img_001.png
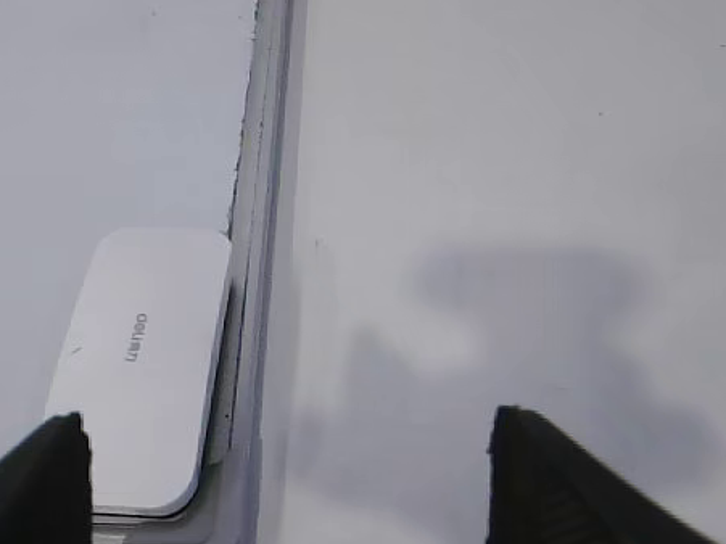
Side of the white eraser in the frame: left.
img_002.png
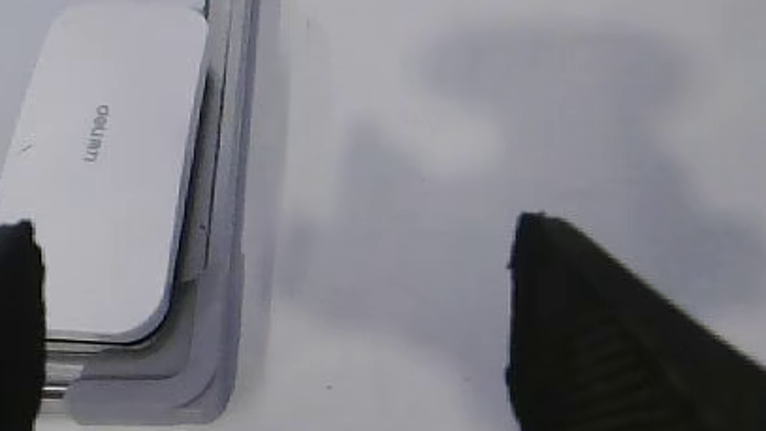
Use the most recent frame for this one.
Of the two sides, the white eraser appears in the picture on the left.
